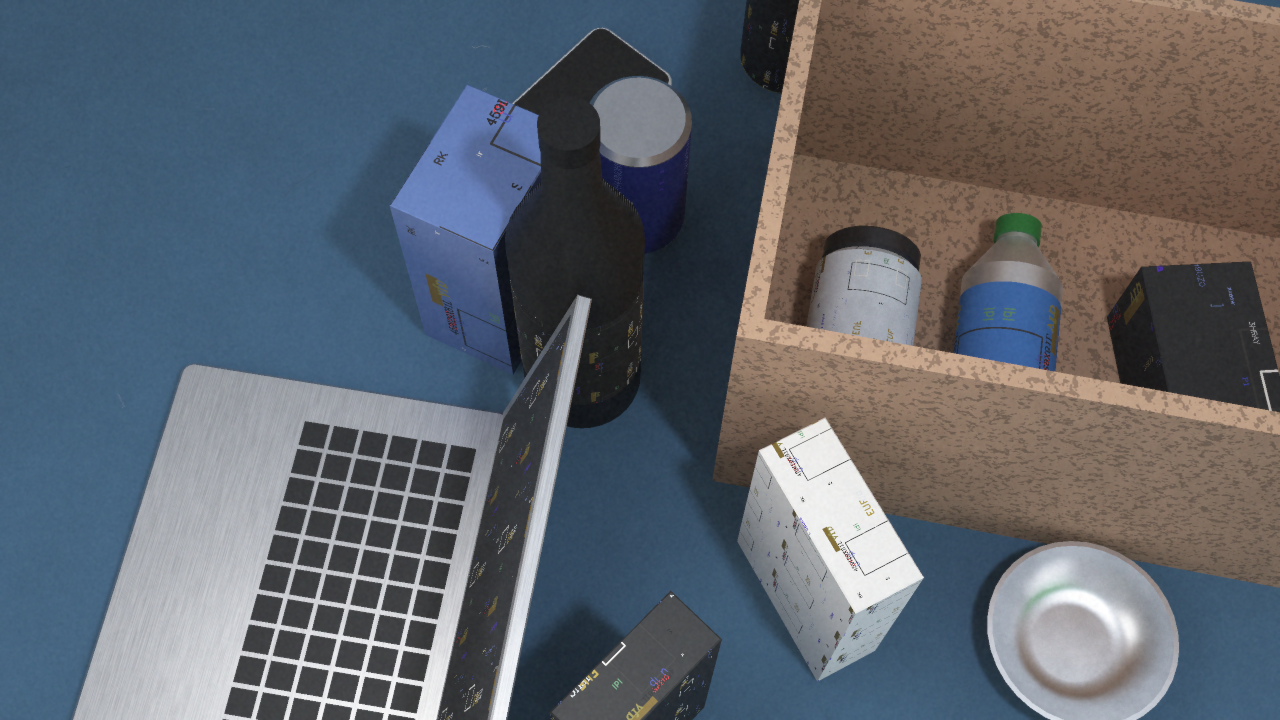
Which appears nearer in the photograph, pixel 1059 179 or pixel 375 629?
pixel 375 629

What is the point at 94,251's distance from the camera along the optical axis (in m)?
1.029

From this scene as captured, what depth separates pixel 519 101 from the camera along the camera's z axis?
107.2 cm

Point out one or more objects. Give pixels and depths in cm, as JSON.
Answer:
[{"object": "can", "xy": [647, 151], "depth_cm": 92.4}]

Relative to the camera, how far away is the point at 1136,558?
0.947 m

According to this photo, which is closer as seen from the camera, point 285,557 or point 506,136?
point 506,136

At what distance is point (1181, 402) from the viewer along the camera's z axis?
75.5cm

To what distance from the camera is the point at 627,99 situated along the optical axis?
93.9 cm

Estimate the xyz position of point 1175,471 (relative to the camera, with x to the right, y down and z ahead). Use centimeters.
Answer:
(28.6, 6.0, 81.4)

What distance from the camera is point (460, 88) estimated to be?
108.5cm

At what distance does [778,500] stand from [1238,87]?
1.245 feet

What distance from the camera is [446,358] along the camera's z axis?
1.000 m

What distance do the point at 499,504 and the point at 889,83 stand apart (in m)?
0.365

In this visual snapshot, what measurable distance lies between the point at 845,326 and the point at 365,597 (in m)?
0.336

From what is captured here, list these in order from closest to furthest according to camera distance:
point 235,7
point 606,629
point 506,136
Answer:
point 506,136 < point 606,629 < point 235,7

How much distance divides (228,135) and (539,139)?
42.2 centimetres

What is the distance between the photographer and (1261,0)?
3.691 ft

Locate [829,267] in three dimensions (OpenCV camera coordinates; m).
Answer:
(0.120, -0.059, 0.965)
